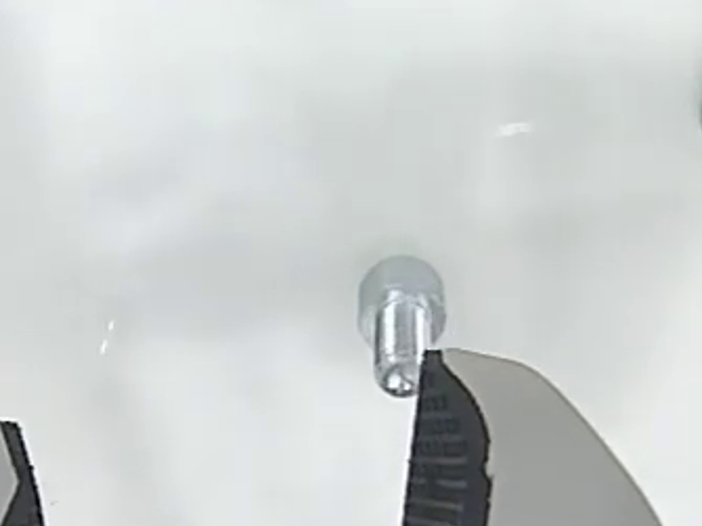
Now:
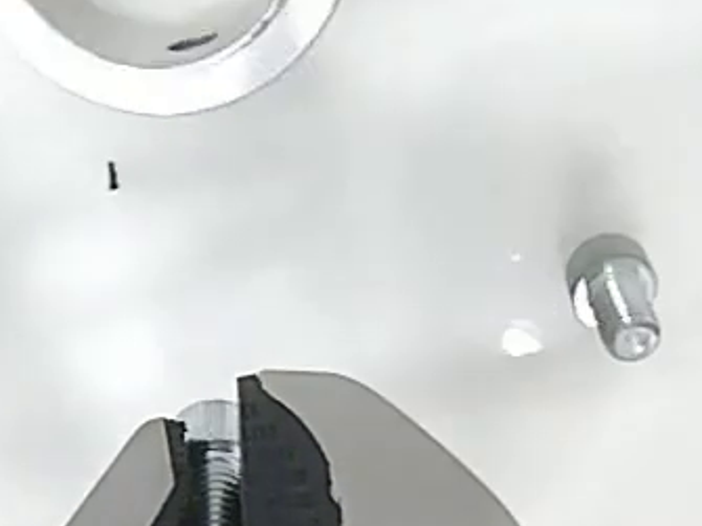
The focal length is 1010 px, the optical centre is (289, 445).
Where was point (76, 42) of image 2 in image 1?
out of view
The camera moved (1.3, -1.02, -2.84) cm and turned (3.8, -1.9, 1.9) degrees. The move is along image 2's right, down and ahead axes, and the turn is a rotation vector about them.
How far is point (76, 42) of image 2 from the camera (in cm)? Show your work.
Same point in image 1: out of view, so can't triangulate
Depth ~ 12.7 cm
